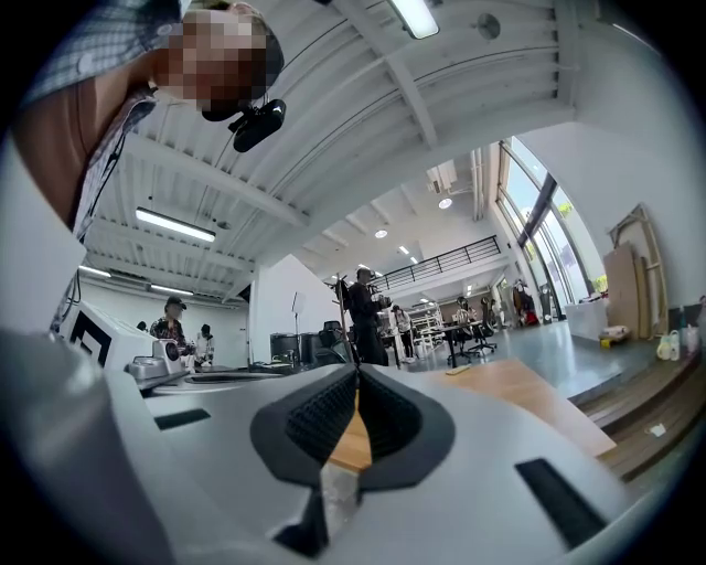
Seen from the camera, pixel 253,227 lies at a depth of 7.7 feet.
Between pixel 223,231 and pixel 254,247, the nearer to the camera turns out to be pixel 223,231.
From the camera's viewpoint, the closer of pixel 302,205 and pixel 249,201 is pixel 249,201.
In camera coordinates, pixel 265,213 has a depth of 7.0 feet.
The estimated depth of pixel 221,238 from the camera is 7.9 feet.
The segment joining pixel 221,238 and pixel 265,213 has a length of 3.7 feet.
